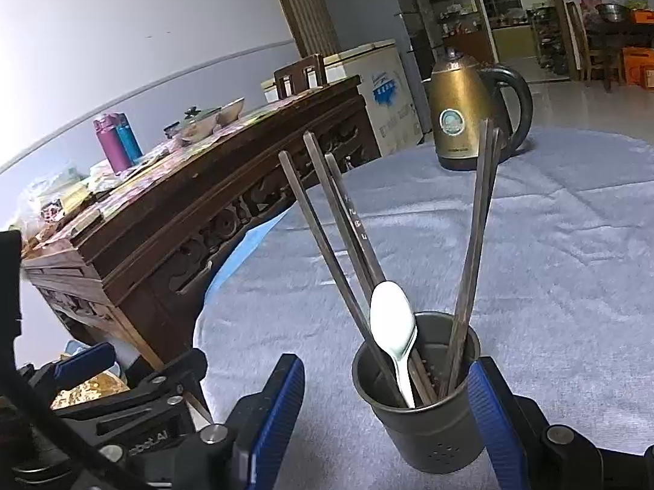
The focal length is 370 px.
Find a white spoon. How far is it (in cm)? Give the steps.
Pixel: (394, 322)
Opposite edges: (387, 280), (402, 397)
Apparent span = √((402 − 387)² + (397 − 280)²) = 118 px
True span ≈ 7.9 cm
Distance from the camera = focal length × true span / apparent span = 370 × 7.9 / 118 = 24.8 cm
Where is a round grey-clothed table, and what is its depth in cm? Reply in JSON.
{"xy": [619, 262], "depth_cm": 35.8}
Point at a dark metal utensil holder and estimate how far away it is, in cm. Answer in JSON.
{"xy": [426, 419], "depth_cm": 19.4}
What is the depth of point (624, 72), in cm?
307.7
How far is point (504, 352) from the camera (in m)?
0.318
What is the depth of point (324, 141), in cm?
95.5
